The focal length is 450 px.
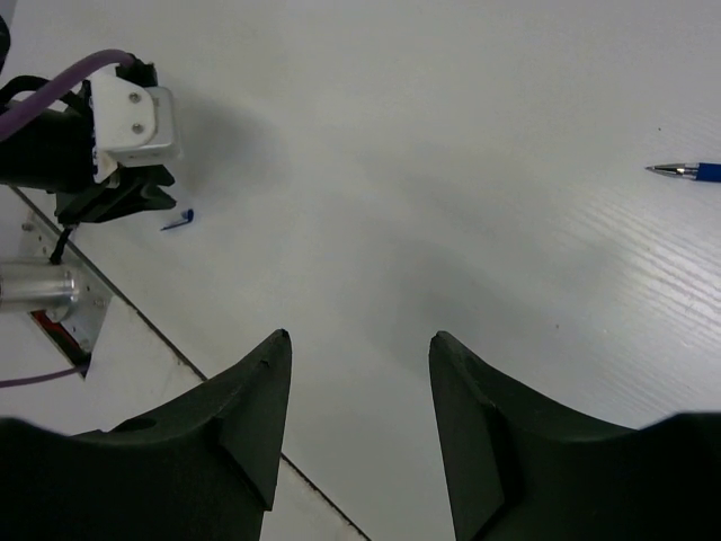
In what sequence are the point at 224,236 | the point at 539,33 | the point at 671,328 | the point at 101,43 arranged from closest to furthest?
the point at 671,328, the point at 539,33, the point at 224,236, the point at 101,43

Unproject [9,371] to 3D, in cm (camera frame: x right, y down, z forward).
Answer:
(-51.1, 13.6, 62.4)

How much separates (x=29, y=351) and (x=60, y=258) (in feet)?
0.526

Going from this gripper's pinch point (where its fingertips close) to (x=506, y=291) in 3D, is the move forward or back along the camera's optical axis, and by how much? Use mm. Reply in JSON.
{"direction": "forward", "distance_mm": 164}

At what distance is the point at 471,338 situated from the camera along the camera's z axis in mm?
325

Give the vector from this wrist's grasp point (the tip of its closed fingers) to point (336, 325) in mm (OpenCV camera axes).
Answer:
(-25, 20, 229)

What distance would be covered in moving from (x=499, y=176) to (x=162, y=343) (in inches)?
15.03

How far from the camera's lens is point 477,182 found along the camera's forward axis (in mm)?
319

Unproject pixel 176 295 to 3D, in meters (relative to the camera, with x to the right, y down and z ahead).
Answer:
(-0.204, 0.021, 0.468)

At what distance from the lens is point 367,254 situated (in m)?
0.361

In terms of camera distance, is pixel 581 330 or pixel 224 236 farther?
pixel 224 236

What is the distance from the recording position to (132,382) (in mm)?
500

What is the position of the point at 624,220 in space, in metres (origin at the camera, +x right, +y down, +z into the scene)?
(0.161, -0.035, 0.277)

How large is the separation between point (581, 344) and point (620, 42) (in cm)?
19.3

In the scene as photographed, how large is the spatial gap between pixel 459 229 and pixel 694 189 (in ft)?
0.473

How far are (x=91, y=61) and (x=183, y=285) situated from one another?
0.246 m

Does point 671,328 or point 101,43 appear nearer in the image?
point 671,328

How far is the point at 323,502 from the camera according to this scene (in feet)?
1.278

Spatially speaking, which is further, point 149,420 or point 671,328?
point 671,328

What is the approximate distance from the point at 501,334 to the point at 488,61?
0.193 m

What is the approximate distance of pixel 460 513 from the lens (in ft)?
0.340

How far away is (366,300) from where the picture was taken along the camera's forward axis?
364 millimetres

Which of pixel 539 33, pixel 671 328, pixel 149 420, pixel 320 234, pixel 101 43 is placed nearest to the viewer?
pixel 149 420

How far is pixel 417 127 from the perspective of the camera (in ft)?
1.108

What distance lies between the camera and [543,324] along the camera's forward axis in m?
0.302

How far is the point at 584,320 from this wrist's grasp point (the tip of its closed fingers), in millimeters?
203

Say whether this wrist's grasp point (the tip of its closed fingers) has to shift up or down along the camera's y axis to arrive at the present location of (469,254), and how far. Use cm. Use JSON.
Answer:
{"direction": "up", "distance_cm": 3.7}
